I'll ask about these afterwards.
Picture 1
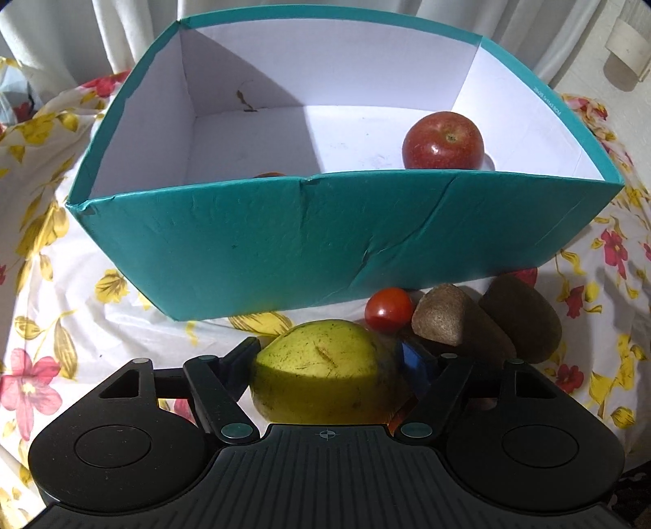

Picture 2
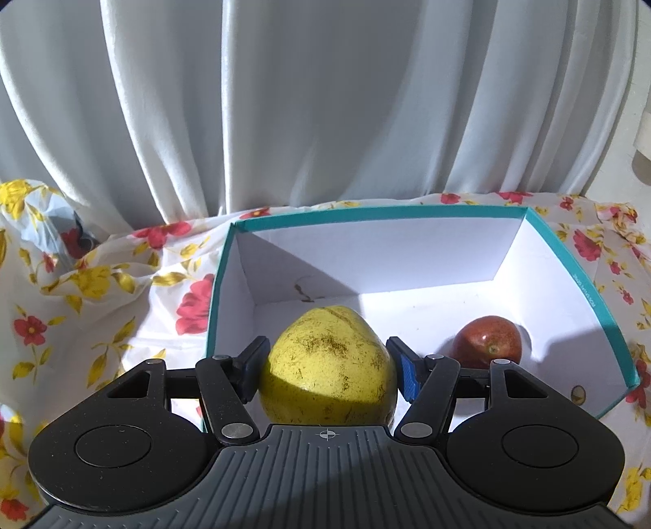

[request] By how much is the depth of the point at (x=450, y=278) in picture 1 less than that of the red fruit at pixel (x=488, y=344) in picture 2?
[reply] 3.5 centimeters.
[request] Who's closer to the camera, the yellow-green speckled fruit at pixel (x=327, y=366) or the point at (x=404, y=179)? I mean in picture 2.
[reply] The yellow-green speckled fruit at pixel (x=327, y=366).
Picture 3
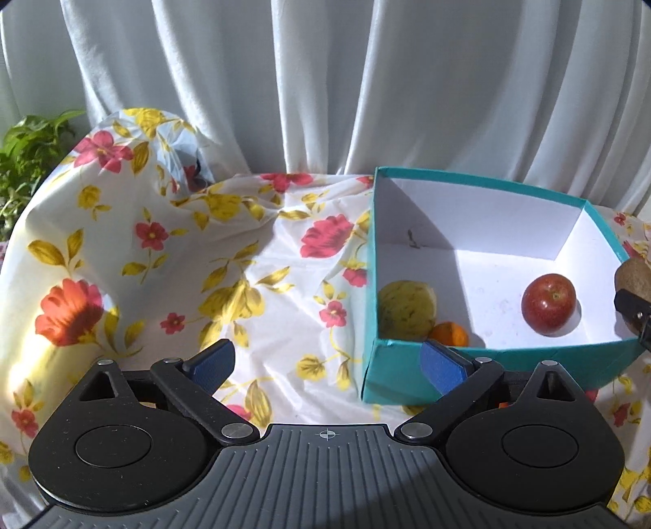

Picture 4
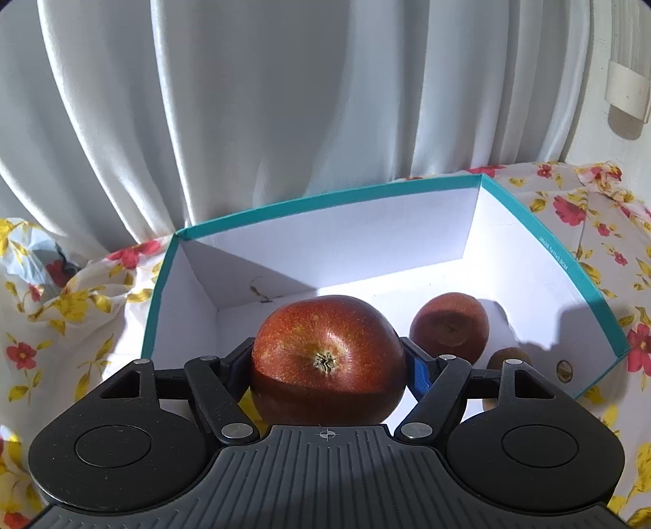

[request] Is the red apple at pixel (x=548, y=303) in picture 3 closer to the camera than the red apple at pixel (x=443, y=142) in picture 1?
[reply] Nope.
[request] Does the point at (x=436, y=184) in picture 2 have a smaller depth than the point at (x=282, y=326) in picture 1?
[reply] Nope.
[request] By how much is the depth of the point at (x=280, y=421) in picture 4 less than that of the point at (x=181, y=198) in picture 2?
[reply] 26.1 centimeters.
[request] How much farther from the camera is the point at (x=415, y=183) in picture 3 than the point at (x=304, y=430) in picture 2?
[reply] 24.9 centimeters.
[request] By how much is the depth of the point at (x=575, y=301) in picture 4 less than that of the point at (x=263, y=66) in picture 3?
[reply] 21.2 centimeters.
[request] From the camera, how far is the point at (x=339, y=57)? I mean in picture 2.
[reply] 28.9 centimeters.
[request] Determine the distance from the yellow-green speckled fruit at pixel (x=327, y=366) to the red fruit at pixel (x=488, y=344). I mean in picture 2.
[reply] 17.6 centimeters.
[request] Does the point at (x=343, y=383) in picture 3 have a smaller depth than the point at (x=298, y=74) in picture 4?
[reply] Yep.
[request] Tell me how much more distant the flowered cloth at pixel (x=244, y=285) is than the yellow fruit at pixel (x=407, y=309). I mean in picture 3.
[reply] 9.4 centimeters.
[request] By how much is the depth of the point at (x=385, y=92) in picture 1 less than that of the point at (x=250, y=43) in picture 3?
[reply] 7.9 centimeters.
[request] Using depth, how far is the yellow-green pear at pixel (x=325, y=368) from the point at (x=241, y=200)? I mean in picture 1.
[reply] 6.3 centimeters.
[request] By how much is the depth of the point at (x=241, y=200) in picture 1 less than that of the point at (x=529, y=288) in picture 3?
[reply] 19.5 centimeters.
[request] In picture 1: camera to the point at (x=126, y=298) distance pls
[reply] 16.6 centimeters.
